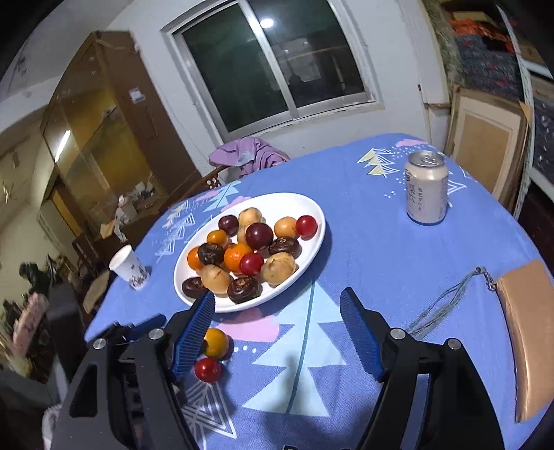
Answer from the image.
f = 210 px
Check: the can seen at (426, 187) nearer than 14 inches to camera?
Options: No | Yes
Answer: Yes
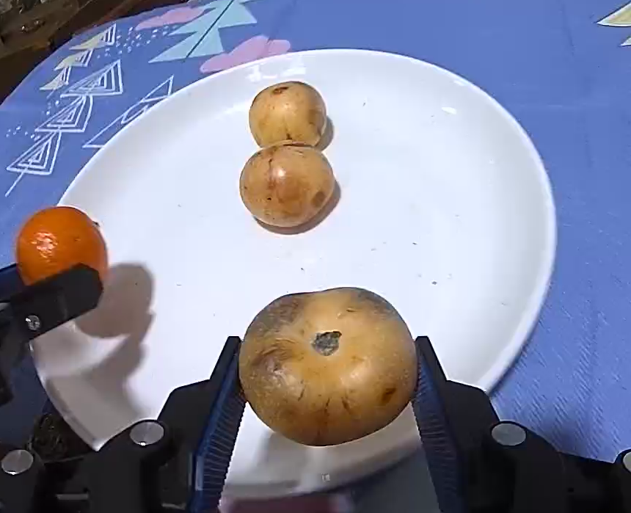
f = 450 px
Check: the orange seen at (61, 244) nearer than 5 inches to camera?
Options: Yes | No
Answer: No
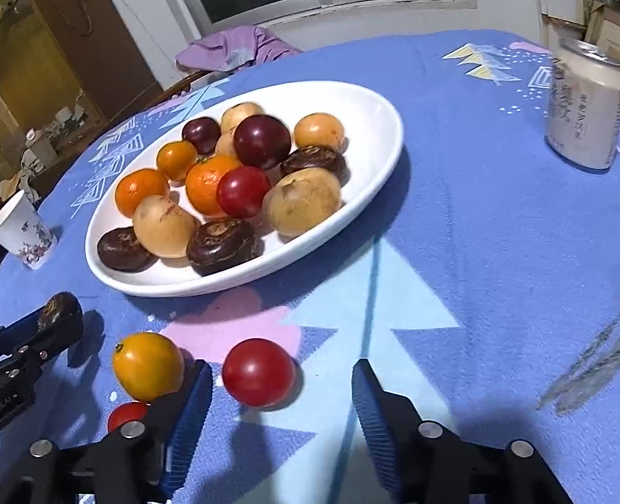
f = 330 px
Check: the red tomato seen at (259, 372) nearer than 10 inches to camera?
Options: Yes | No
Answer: Yes
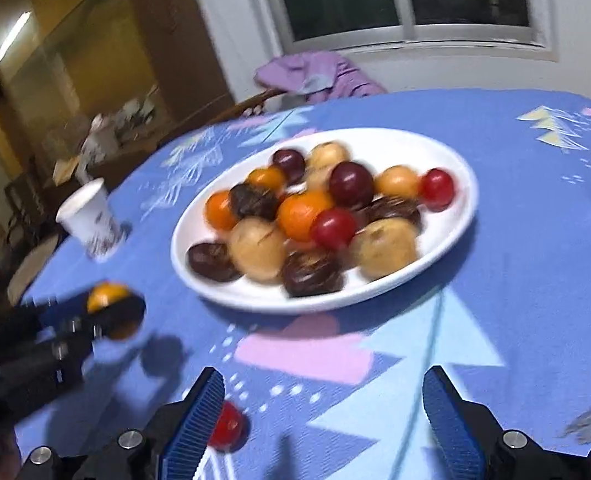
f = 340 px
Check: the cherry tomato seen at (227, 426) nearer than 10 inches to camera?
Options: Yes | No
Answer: Yes
